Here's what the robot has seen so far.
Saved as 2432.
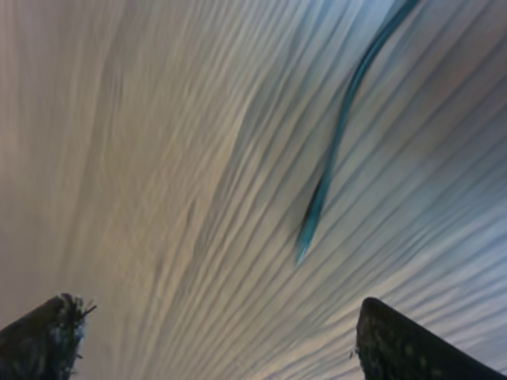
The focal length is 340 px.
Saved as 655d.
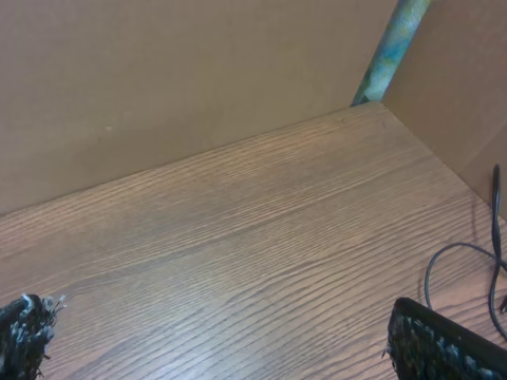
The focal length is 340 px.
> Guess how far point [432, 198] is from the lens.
about 59.8 centimetres
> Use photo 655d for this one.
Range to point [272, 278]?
about 48.7 centimetres
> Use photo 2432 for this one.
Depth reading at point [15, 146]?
about 29.7 centimetres
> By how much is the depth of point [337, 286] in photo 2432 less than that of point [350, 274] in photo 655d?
28.8 centimetres
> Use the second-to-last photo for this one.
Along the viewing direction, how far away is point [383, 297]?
about 20.6 centimetres
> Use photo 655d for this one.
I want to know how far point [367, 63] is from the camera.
about 63.9 centimetres
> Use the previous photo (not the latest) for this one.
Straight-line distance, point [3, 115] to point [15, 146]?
about 2.9 centimetres
